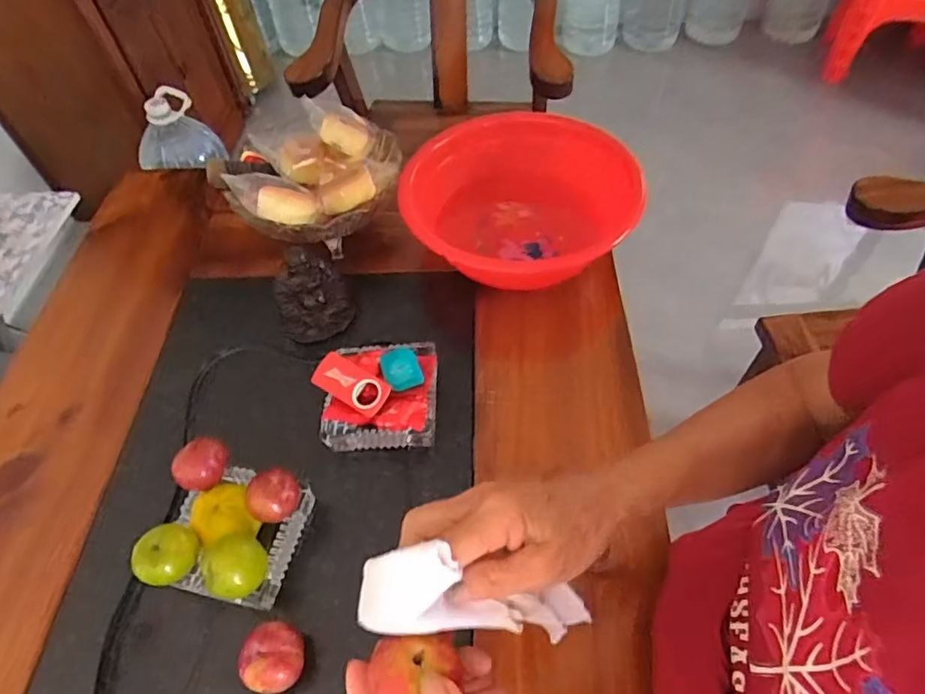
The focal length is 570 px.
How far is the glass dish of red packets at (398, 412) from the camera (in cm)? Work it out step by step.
Opposite edges: (322, 403), (436, 403)
Real size ≈ 12.7 cm
Apparent size = 436 − 322 = 114 px
Depth = focal length × real size / apparent size = 570 × 12.7 / 114 = 63.5 cm
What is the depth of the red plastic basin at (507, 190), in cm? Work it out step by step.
Opposite edges: (397, 201), (647, 201)
Real size ≈ 33.6 cm
Apparent size = 647 − 397 = 250 px
Depth = focal length × real size / apparent size = 570 × 33.6 / 250 = 76.6 cm
